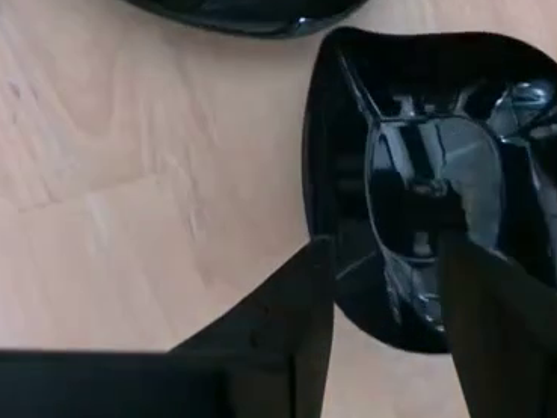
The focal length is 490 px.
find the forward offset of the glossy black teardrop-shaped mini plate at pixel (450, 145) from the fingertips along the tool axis 2.7 cm
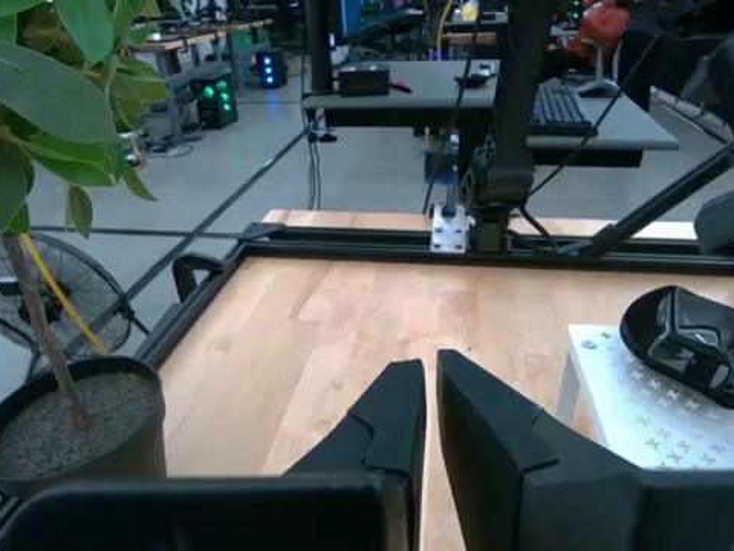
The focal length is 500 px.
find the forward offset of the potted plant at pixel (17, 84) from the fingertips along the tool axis 8.2 cm
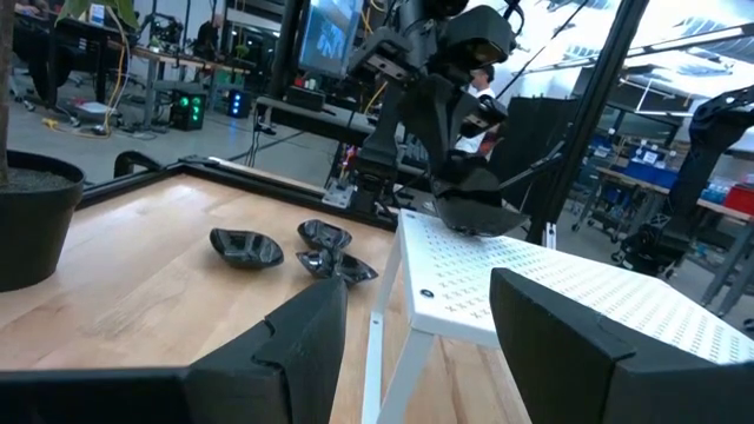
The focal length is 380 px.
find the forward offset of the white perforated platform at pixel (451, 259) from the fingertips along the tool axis 18.6 cm
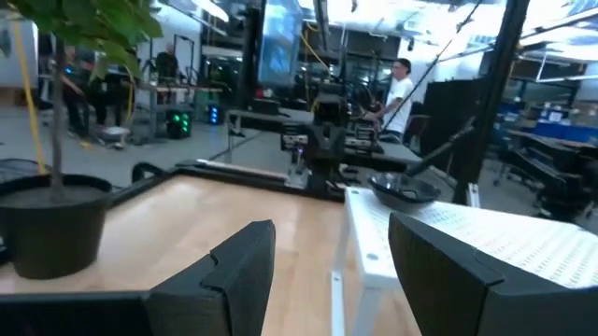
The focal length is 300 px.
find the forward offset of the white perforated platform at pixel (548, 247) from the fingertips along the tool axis 17.5 cm
